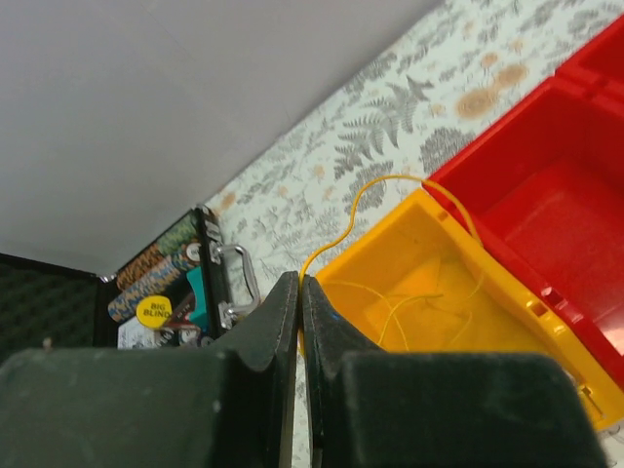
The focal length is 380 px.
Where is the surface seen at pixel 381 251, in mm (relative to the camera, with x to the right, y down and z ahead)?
(63, 11, 311)

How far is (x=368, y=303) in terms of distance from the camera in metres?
0.355

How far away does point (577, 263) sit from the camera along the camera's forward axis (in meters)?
0.276

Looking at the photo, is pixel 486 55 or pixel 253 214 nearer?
pixel 486 55

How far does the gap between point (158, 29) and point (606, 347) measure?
47.8 cm

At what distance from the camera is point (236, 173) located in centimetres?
58.4

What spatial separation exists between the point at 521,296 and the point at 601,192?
0.455ft

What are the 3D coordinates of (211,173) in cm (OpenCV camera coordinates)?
(-13.8, -9.6, 56.8)

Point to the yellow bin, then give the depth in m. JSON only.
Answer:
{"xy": [507, 327], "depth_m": 0.284}

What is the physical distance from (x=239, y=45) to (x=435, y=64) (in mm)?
234

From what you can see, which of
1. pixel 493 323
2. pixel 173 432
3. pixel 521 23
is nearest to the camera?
pixel 173 432

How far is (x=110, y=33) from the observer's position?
1.315 feet

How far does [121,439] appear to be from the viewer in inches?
1.15

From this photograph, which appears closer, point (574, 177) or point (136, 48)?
point (574, 177)

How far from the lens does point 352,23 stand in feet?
1.576

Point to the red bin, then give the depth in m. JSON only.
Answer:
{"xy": [546, 195], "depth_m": 0.309}

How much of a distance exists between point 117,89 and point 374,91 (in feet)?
1.026

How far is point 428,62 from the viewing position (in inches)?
18.00

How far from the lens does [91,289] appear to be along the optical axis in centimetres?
58.8

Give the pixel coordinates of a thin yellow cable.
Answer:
(363, 190)
